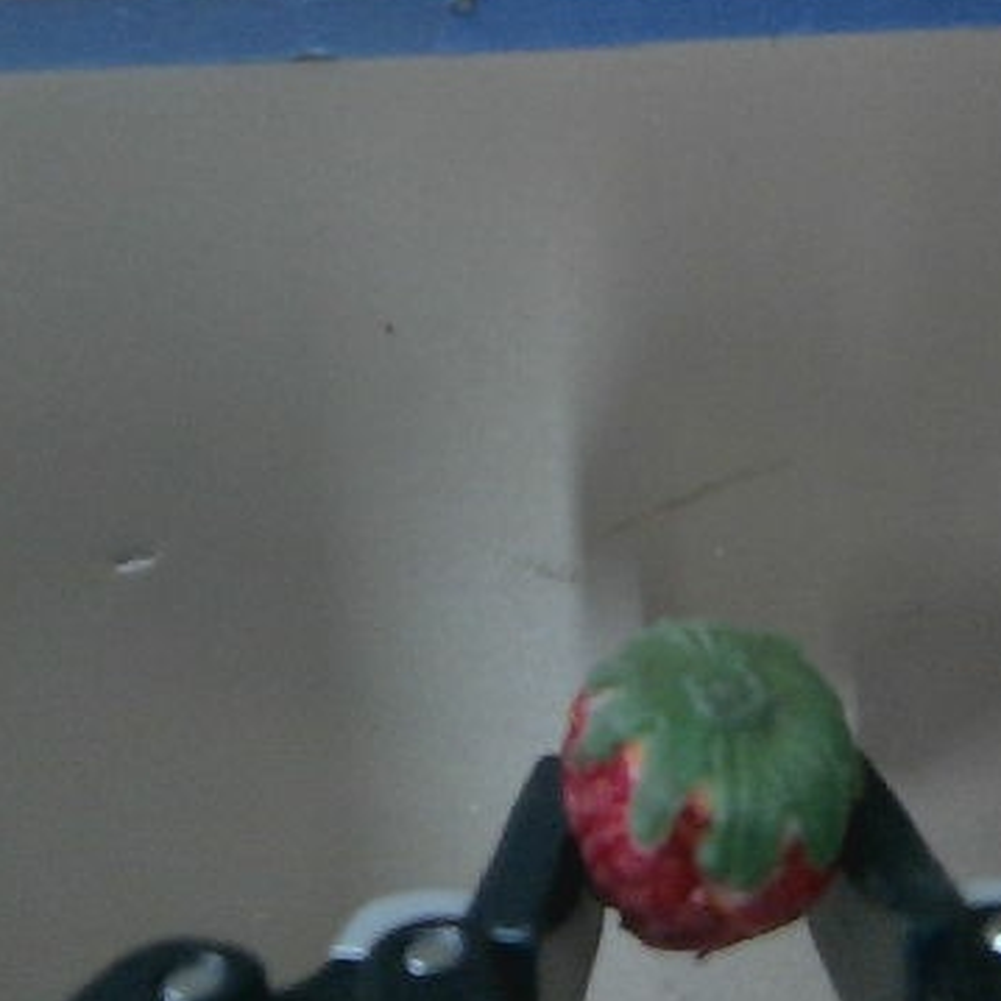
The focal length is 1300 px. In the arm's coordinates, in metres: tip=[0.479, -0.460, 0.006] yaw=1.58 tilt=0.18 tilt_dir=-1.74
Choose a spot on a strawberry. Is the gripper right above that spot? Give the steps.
Strawberry: pixel (706, 793)
Where the gripper would land: (699, 829)
Offset right in the image ≈ 0.005 m
Offset up in the image ≈ 0.018 m
Image right, in the arm's axes = (cos(yaw), sin(yaw)) = (cos(1.58), sin(1.58)) = (-0.009, 1.000)
Image up, in the arm's axes = (-sin(yaw), cos(yaw)) = (-1.000, -0.009)
Move = offset right × image right + offset up × image up = 0.005 × (-0.009, 1.000) + 0.018 × (-1.000, -0.009) = (-0.018, 0.005) m
Target = tip + move = (0.479, -0.460) + (-0.018, 0.005) = (0.461, -0.455) m
Length of the move = √((-0.018)² + 0.005²) = 0.019 m
Lined up (within 0.02 m)? 0.019 < 0.02, so yes
